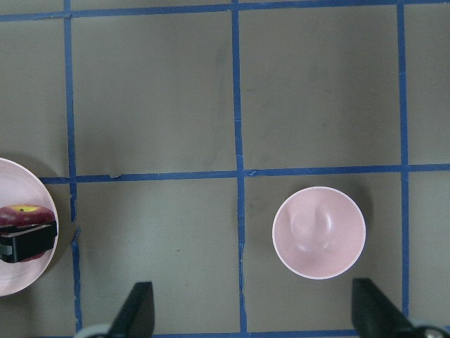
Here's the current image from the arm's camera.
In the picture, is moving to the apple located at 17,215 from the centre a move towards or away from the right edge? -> away from
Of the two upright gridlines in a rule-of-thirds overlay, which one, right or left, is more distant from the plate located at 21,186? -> right
